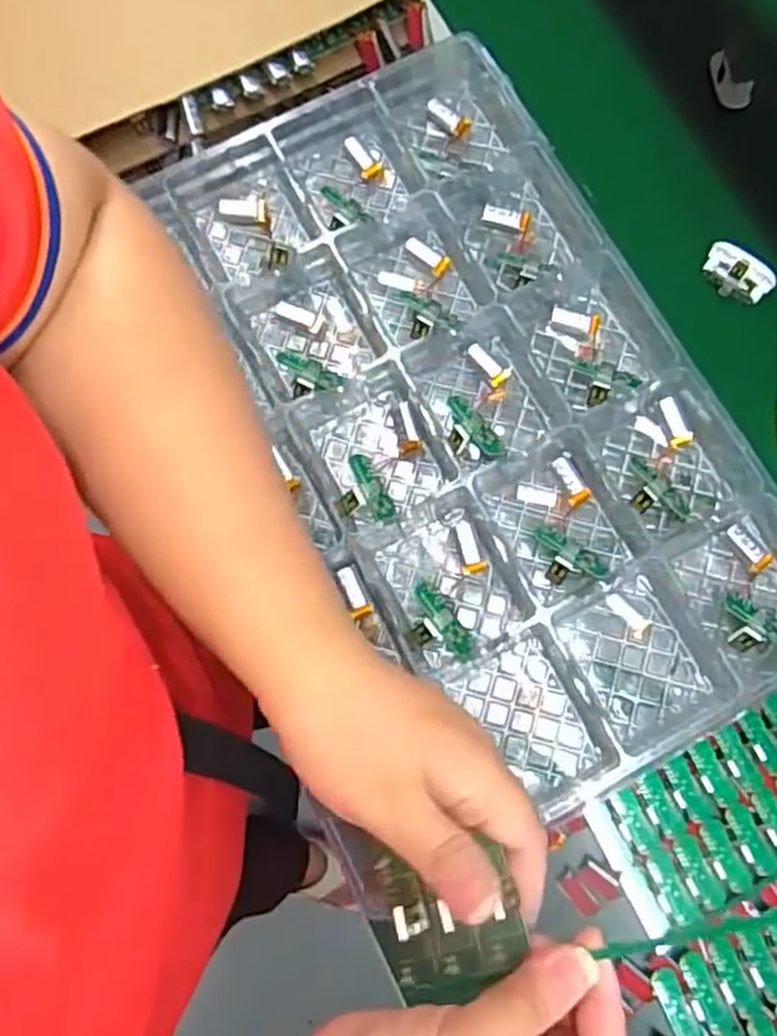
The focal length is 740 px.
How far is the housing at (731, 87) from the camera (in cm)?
65.7
